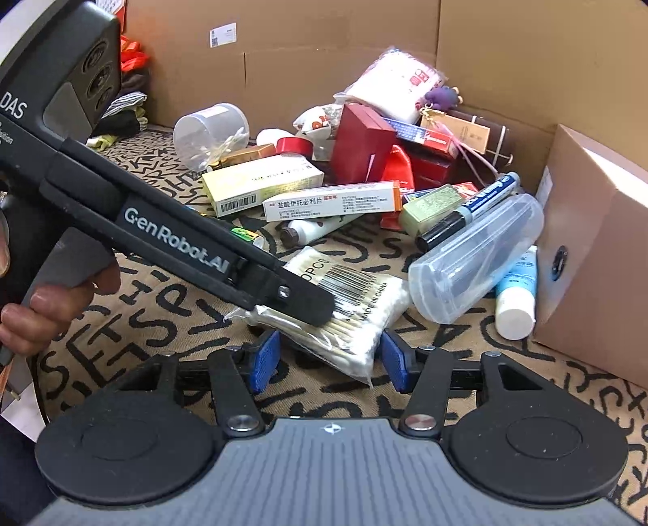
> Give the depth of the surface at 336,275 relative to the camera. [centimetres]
17.4 cm
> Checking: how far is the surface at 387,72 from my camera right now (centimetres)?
31.3 cm
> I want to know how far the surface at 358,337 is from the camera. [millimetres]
147 mm
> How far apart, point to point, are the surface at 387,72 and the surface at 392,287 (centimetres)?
28.4 cm
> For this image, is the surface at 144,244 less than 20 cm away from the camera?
Yep
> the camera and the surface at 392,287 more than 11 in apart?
Nope
